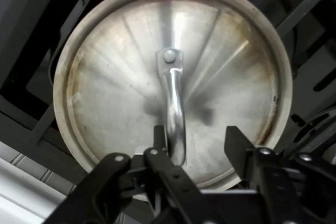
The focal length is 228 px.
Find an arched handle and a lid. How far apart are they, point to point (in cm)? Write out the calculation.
Arched handle: pixel (175, 112), depth ≈ 14.3 cm
Lid: pixel (115, 93), depth ≈ 18.1 cm
Gap across the image ≈ 4.7 cm
Depth gap = 18.1 - 14.3 = 3.8 cm
Straight-line distance = √(gap across the image² + depth gap²) = √(4.7² + 3.8²) = 6.0 cm
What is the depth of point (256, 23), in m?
0.161
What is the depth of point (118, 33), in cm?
16.7
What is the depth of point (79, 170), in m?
0.220
